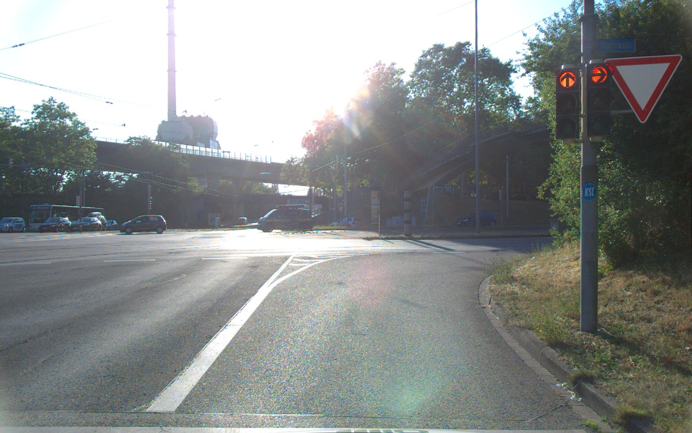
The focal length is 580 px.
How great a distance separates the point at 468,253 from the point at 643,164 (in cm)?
1260

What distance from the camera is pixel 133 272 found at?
14.8 m

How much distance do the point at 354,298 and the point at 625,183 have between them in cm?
507

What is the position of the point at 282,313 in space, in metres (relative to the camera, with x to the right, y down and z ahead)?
(-1.06, 1.46, 8.84)

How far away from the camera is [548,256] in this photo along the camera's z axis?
651 inches

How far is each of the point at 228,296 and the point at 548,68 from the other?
7.08m

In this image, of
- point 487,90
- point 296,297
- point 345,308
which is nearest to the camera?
point 345,308

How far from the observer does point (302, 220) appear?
49459mm

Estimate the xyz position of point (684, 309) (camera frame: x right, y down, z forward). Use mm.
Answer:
(4174, 1148, 7293)

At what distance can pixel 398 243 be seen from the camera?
2740 centimetres

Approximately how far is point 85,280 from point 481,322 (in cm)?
913

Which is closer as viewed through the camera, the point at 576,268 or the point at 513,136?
the point at 576,268

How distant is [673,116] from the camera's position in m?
8.47

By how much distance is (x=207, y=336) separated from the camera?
23.7ft

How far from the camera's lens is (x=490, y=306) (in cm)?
980

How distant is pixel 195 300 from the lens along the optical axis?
1009 cm

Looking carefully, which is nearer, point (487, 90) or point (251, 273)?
point (251, 273)

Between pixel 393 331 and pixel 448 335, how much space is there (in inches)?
28.0

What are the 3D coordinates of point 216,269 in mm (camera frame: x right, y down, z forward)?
(-3672, 1459, 15768)

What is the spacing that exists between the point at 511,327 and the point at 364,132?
6981 centimetres

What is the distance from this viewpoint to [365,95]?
258 ft

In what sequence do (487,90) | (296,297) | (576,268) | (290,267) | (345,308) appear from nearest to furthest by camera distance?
(345,308), (296,297), (576,268), (290,267), (487,90)
